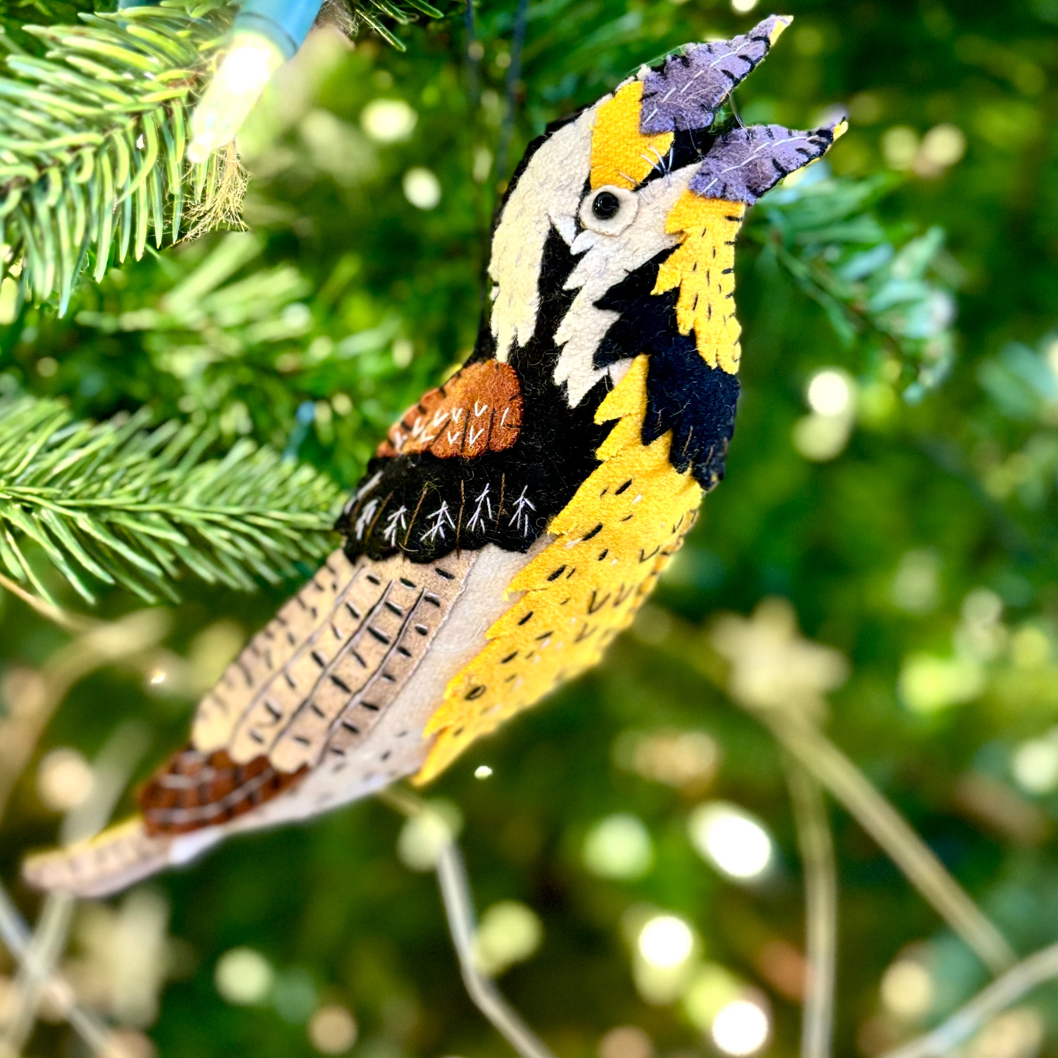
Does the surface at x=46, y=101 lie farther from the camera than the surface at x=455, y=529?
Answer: Nope.
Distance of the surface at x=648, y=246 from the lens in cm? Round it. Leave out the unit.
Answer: 17
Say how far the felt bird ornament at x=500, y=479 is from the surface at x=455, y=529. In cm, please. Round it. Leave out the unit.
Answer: 1
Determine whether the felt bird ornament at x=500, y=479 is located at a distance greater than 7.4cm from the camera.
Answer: Yep.
